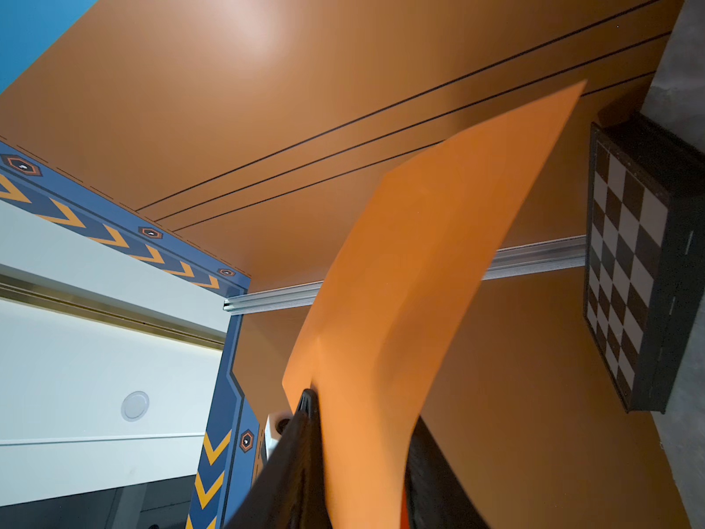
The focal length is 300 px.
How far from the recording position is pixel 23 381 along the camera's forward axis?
126.7 centimetres

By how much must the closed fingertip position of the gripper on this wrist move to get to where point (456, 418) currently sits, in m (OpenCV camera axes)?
(0.198, 0.225, 0.474)

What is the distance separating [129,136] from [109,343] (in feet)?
5.195

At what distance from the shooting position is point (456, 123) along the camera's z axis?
35.6cm

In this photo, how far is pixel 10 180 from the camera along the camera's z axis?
480 mm

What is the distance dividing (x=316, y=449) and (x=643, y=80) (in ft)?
1.443

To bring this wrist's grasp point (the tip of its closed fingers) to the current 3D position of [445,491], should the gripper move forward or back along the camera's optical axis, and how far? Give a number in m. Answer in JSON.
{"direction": "back", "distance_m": 0.032}

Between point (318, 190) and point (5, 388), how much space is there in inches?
64.86

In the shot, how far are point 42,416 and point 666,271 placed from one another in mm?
2014

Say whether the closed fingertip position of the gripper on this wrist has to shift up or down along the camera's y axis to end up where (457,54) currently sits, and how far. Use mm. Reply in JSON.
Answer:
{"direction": "up", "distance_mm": 242}

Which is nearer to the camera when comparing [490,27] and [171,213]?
[490,27]

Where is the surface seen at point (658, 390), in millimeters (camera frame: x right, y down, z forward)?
(363, 139, 349)

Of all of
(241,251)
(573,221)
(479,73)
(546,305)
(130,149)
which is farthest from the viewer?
(241,251)

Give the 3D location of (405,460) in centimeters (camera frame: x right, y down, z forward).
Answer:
(1.4, 4.8, 7.9)

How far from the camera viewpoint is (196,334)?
6.414 ft

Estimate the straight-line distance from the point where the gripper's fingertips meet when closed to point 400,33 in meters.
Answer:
0.311

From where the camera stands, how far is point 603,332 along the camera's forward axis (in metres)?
0.425

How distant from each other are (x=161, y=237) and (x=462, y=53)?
62.3 centimetres

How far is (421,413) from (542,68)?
0.559 meters

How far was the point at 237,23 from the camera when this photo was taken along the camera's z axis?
27.4 centimetres

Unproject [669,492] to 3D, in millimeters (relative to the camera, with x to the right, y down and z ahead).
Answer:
(442, 296, 414)

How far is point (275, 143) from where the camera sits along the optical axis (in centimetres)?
39.6

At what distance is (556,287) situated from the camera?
57.6 cm

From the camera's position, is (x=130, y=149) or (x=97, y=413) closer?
(x=130, y=149)

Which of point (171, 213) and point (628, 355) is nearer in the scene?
point (628, 355)

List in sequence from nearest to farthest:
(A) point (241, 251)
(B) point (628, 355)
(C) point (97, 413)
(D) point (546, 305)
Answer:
1. (B) point (628, 355)
2. (D) point (546, 305)
3. (A) point (241, 251)
4. (C) point (97, 413)

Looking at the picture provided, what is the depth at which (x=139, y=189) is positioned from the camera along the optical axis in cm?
49.1
